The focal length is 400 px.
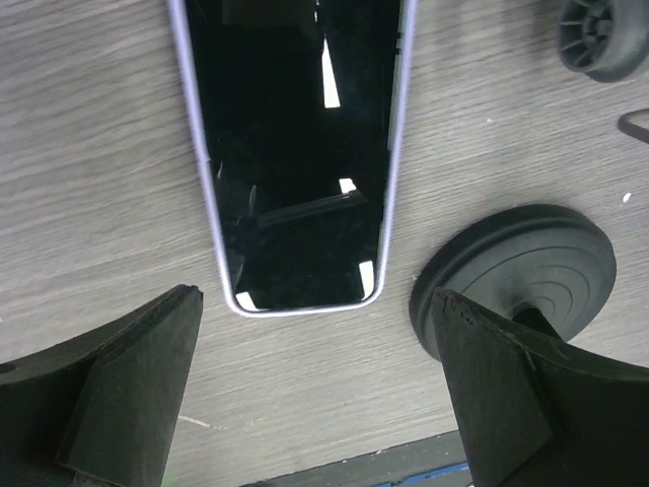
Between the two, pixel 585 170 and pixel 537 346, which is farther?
pixel 585 170

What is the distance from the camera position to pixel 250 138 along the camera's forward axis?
0.143m

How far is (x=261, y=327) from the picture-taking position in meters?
0.214

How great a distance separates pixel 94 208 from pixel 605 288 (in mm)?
254

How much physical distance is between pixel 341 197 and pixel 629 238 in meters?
0.171

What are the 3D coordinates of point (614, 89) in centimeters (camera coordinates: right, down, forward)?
(12.0, -6.5, 16.4)

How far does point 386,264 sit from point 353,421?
14.2 cm

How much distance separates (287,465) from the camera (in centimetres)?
30.6

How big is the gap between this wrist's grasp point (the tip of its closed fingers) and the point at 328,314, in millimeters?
69

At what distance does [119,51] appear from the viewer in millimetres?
130

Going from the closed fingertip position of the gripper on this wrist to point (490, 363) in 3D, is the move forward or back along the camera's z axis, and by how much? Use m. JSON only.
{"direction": "back", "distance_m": 0.051}

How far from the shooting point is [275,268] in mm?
178

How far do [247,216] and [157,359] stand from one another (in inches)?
2.71

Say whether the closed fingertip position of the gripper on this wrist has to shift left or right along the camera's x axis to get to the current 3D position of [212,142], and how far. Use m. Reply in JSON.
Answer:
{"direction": "left", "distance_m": 0.037}

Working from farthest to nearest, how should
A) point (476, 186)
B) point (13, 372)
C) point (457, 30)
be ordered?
1. point (476, 186)
2. point (457, 30)
3. point (13, 372)

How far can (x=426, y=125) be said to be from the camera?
0.161 metres

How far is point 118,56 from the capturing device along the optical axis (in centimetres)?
13.1

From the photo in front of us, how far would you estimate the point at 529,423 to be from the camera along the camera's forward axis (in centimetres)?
8.1

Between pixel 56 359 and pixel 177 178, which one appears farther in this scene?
pixel 177 178

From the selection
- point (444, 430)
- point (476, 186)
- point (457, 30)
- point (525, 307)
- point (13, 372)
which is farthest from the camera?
point (444, 430)

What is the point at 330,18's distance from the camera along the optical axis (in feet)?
0.413

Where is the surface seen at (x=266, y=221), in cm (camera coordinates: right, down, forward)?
(-2.4, -1.0, 16.3)

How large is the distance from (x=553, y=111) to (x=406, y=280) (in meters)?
0.102

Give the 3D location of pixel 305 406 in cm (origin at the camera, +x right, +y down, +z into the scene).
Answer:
(-1.3, 10.6, 26.3)

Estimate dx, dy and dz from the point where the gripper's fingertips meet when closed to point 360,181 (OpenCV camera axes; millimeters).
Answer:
(17, -44, 10)

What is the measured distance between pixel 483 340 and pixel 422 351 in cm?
15.1

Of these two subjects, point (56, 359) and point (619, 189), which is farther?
point (619, 189)
